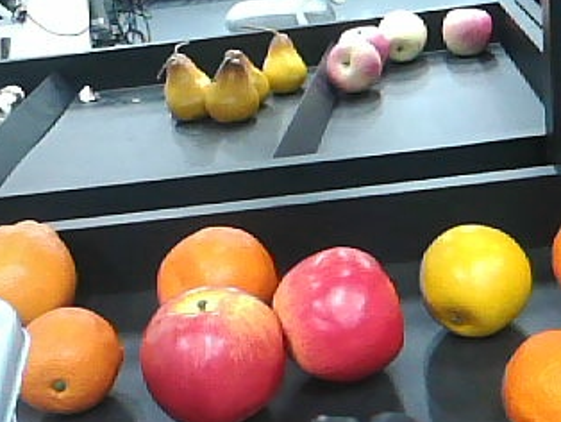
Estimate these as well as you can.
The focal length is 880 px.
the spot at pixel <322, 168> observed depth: 35 in
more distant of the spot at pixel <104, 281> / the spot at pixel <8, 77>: the spot at pixel <8, 77>
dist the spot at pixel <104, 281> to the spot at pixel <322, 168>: 9 in
